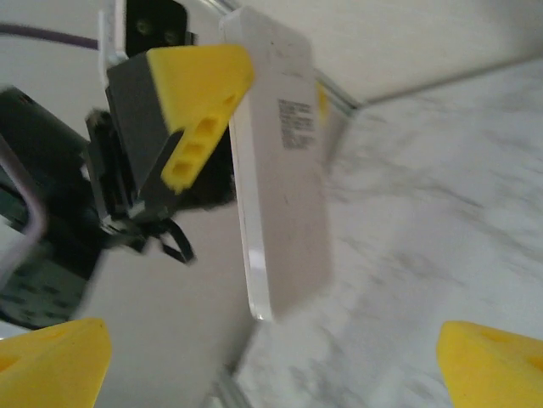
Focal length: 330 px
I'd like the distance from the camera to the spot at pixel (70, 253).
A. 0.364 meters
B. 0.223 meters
B. 0.223 meters
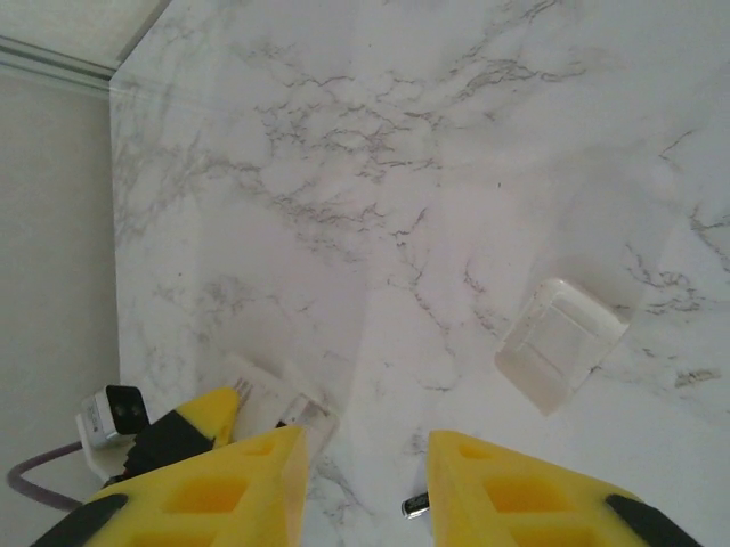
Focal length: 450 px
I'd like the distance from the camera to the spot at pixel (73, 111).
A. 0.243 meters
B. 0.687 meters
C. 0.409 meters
B. 0.687 meters
